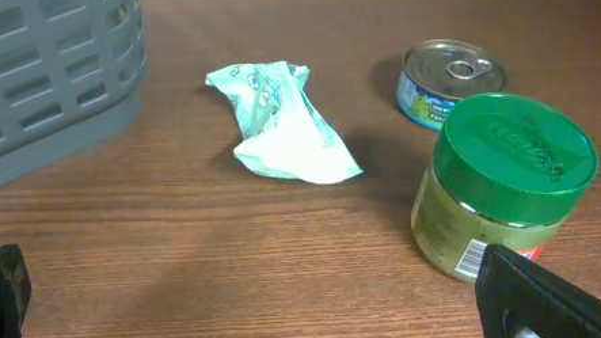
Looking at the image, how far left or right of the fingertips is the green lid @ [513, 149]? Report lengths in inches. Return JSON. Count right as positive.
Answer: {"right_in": 4.7}
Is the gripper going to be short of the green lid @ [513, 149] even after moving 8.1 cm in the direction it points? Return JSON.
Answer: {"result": true}
